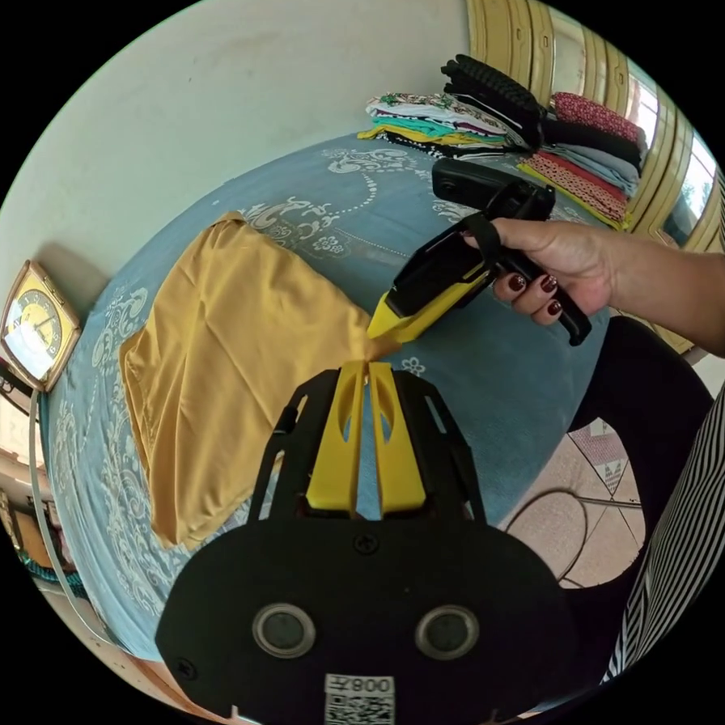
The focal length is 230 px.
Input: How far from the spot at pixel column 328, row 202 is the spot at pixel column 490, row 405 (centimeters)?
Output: approximately 54.6 cm
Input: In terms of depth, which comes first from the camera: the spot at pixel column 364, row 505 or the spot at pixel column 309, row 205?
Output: the spot at pixel column 364, row 505
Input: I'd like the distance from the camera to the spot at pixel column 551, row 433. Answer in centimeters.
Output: approximately 22.3 cm
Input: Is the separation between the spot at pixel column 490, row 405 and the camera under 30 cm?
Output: yes
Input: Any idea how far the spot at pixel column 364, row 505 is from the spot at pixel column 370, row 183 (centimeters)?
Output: approximately 69.3 cm
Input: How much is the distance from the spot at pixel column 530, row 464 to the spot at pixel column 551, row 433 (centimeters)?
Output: approximately 5.2 cm
